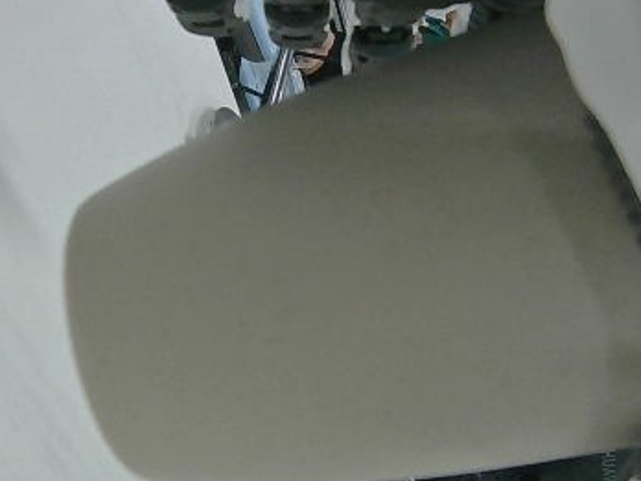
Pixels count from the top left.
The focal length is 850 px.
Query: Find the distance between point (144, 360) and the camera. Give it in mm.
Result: 130
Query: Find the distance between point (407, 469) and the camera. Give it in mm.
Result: 128
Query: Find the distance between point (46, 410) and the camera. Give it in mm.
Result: 329
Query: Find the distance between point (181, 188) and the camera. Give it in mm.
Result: 133
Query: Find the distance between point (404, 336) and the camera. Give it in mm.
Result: 114
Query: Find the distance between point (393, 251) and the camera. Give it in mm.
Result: 114
